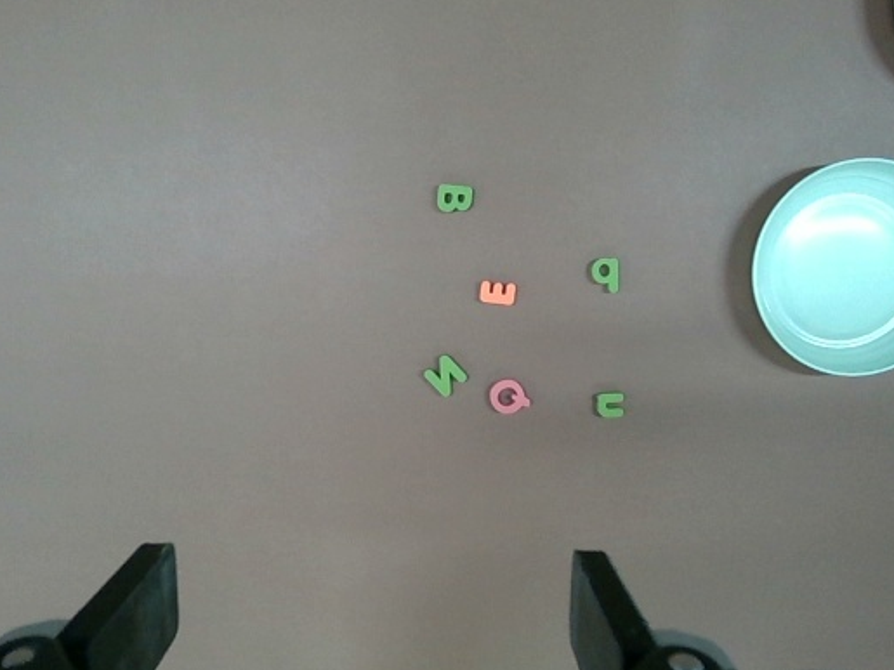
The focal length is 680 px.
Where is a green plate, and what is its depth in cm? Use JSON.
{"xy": [860, 252], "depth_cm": 62.6}
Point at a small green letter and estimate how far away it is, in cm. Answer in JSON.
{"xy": [455, 198], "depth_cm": 62.1}
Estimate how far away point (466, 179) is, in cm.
62.1
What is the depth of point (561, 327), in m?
0.64
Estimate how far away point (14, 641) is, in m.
0.11
